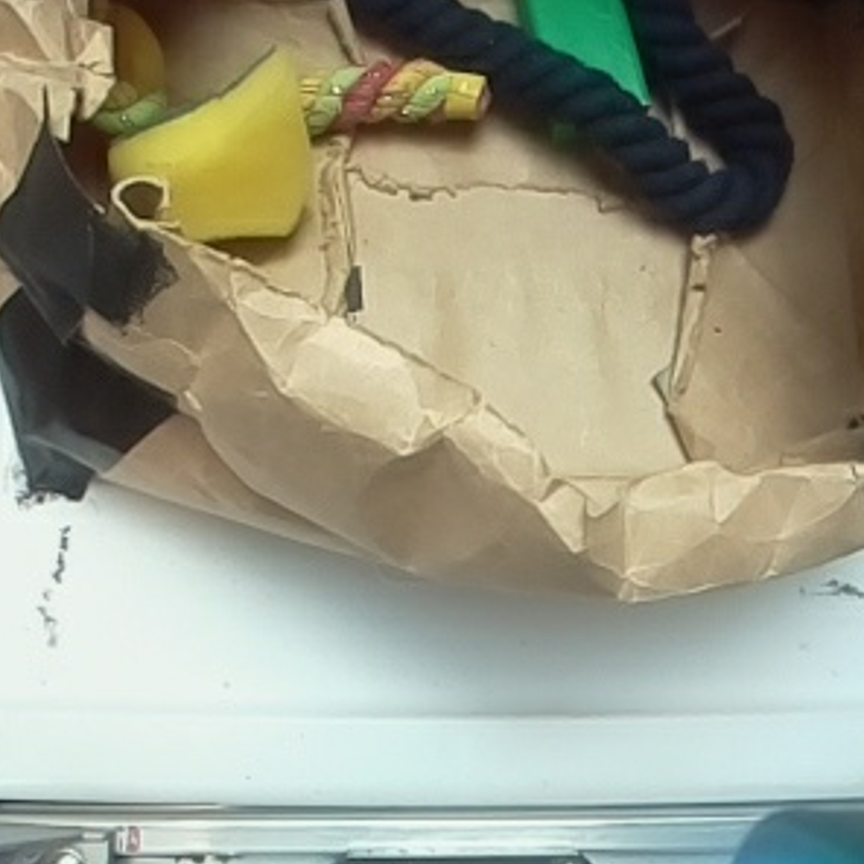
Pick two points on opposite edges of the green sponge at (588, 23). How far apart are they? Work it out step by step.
Physical size ≈ 2.7 cm
Opposite edges: (537, 37), (624, 14)
Size in the image = √((624 − 537)² + (37 − 14)²) = 90 px
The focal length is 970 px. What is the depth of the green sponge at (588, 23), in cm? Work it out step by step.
Distance from the camera = focal length × physical size / size in the image = 970 × 2.7 / 90 = 29.1 cm
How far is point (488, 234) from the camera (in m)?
0.30
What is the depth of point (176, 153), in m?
0.26
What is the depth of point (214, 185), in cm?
26.3
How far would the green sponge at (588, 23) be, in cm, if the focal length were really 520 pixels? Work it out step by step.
Distance from the camera = focal length × physical size / size in the image = 520 × 2.7 / 90 = 15.6 cm
